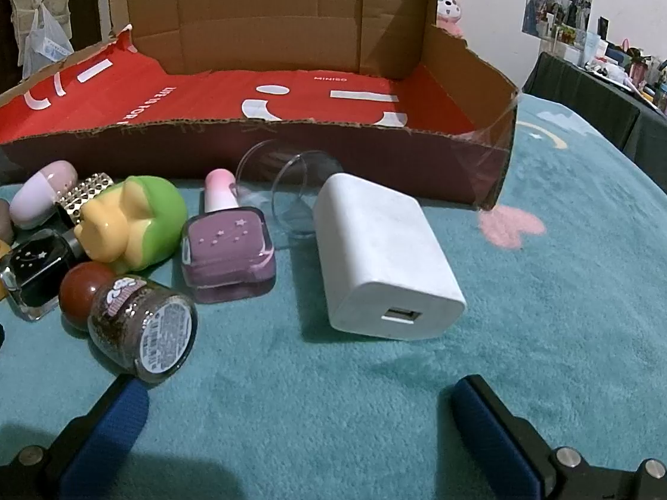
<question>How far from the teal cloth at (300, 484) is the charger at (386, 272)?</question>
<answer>The actual distance between the charger at (386, 272) and the teal cloth at (300, 484) is close to 66 mm.</answer>
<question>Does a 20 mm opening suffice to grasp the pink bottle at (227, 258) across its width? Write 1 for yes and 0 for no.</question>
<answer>0</answer>
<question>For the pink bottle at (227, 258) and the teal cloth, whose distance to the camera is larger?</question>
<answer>Seen from the camera, of the pink bottle at (227, 258) and the teal cloth the further one is the pink bottle.</answer>
